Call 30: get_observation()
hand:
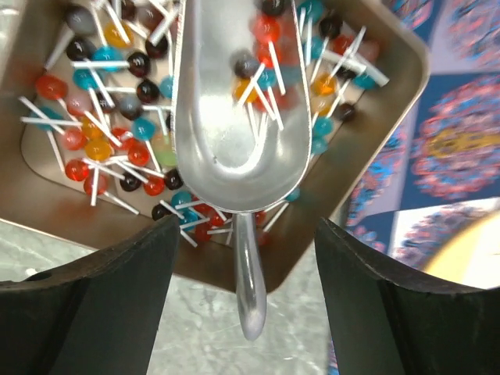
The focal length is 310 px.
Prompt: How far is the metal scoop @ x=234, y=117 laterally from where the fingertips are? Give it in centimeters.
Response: left 0.9 cm

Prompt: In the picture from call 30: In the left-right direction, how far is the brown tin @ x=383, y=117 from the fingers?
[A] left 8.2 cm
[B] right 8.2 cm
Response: B

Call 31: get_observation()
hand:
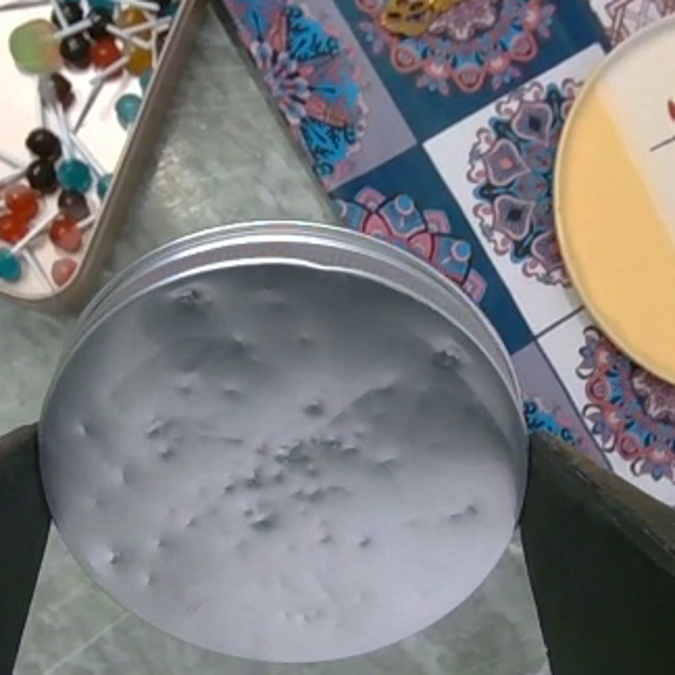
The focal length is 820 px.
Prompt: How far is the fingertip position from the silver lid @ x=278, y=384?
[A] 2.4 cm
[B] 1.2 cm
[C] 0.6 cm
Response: A

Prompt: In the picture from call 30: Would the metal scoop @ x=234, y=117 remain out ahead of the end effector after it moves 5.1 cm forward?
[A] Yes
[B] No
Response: A

